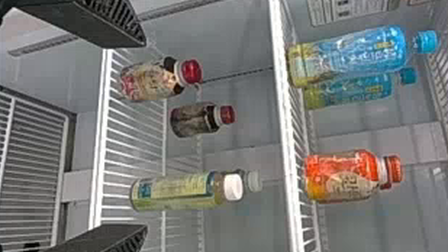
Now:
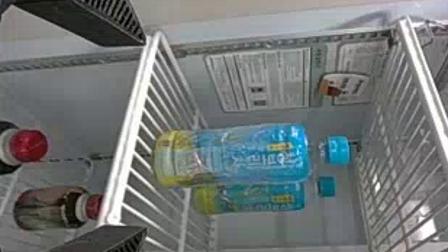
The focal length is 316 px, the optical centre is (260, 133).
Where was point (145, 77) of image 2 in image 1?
[276, 6]
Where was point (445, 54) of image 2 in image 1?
out of view
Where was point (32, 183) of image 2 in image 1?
[175, 103]
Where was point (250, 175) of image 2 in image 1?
[360, 70]
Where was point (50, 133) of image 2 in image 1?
hidden
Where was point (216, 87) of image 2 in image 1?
[309, 5]
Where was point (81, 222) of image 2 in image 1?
[218, 126]
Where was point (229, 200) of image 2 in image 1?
[331, 95]
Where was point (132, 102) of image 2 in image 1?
[273, 27]
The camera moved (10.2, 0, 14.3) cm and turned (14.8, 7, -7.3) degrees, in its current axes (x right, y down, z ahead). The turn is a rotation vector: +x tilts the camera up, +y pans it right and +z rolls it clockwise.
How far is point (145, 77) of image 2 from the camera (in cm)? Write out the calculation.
Match in image 1: (276, 6)
Lens distortion: small
With the camera's turn undone = (276, 6) rotated by (-14.8, -7, 7.3) degrees = (247, 94)
Shift in x = 247 - 145 = 102 px
Pixels from centre = 247 - 260 = -13 px
Depth = (focal length * move right - pixels from centre * move ahead) / shift = (316 * 10.2 - (-13) * 14.3) / 102 = (3223.2 - (-185.9)) / 102 = 3409.1 / 102 = 33.4 cm
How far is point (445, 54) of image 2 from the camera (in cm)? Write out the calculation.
Match in image 1: out of view, so can't triangulate
Depth by eye ≈ 41.3 cm
